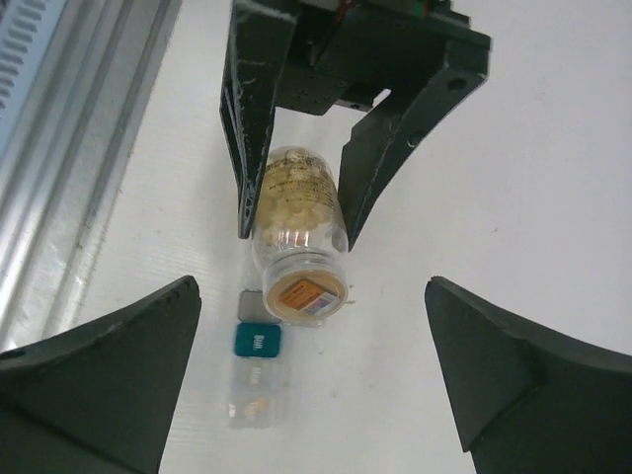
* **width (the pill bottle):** 1.8 inches
